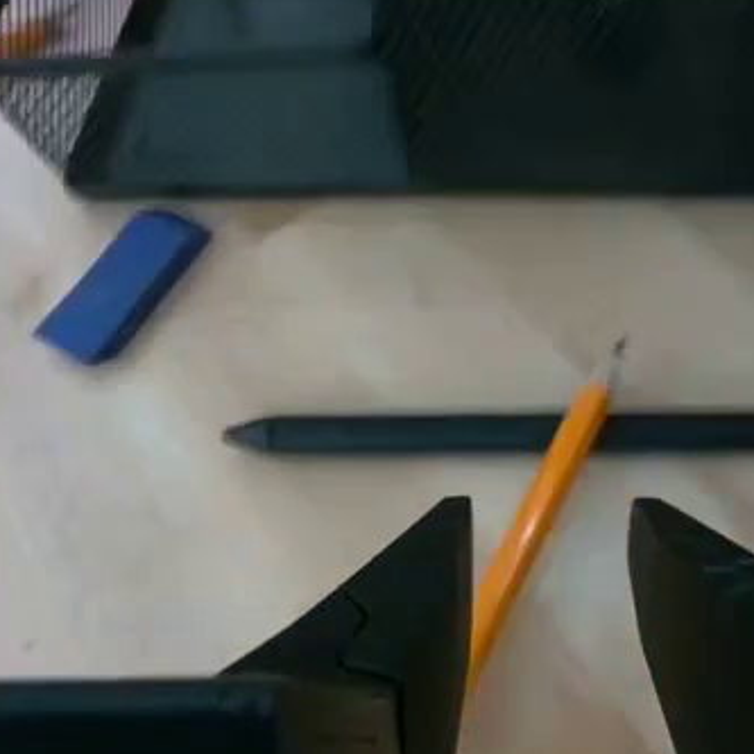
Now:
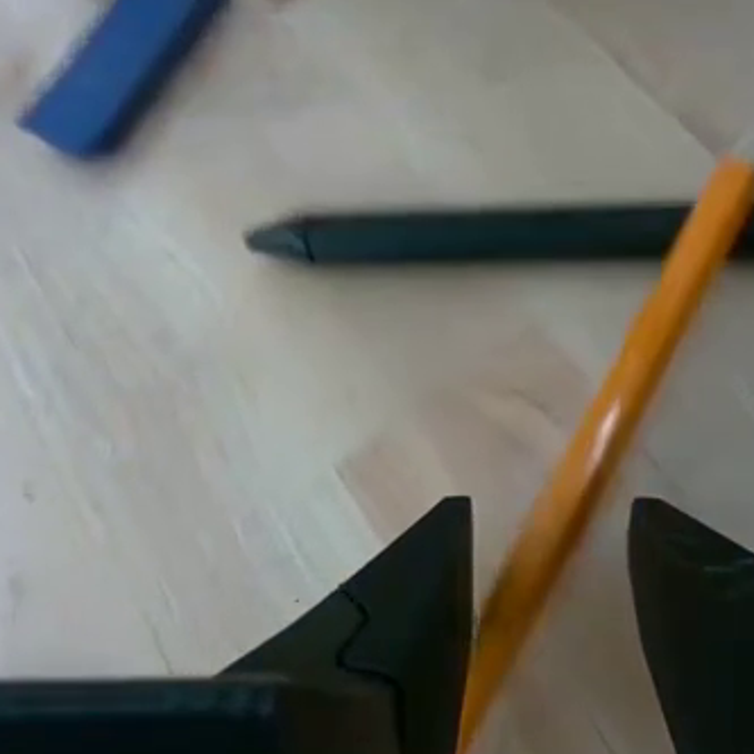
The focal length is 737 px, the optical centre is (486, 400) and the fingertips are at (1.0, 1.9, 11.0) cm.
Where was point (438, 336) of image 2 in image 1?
[373, 512]
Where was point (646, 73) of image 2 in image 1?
[530, 310]
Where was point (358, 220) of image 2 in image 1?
[313, 419]
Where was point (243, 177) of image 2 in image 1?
[221, 380]
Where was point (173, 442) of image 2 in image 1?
[156, 601]
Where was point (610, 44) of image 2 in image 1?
[506, 286]
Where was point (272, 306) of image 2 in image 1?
[241, 488]
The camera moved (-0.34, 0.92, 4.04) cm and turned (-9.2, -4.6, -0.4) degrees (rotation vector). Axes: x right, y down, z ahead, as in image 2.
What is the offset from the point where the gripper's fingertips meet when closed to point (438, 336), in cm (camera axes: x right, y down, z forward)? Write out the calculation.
Same point in image 1: (373, 512)
Lens distortion: small
With the camera's turn undone = (373, 512) rotated by (9.2, 4.6, 0.4) degrees = (434, 392)
Disparity in y = 392 - 336 = 56 px
Pixels from centre = 392 - 400 = -8 px
Depth = (focal length * move down - pixels from centre * move ahead) / disparity = (737 * 0.92 - (-8) * 4.04) / 56 = (678.04 - (-32.32)) / 56 = 710.36 / 56 = 12.7 cm
Right of the camera = (x - centre x) * depth / focal length = (438 - 486) * 12.7 / 737 = -0.8 cm
Down from the camera = (y - centre y) * depth / focal length = (336 - 400) * 12.7 / 737 = -1.1 cm
Offset = (right, down, depth) - fingertips = (-0.8, -1.1, 12.7) - (1.0, 1.9, 11.0) = (-1.8, -3.0, 1.7) cm
Between the fingers? no
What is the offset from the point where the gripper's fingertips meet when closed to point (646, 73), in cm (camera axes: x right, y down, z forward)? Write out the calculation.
Same point in image 1: (530, 310)
Lens distortion: small
With the camera's turn undone = (530, 310) rotated by (9.2, 4.6, 0.4) degrees = (594, 186)
Disparity in y = 186 - 73 = 113 px
Pixels from centre = 186 - 400 = -214 px
Depth = (focal length * move down - pixels from centre * move ahead) / disparity = (737 * 0.92 - (-214) * 4.04) / 113 = (678.04 - (-864.56)) / 113 = 1542.6 / 113 = 13.7 cm
Right of the camera = (x - centre x) * depth / focal length = (646 - 486) * 13.7 / 737 = 3.0 cm
Down from the camera = (y - centre y) * depth / focal length = (73 - 400) * 13.7 / 737 = -6.1 cm
Offset = (right, down, depth) - fingertips = (3.0, -6.1, 13.7) - (1.0, 1.9, 11.0) = (2.0, -8.0, 2.7) cm
Between the fingers? no
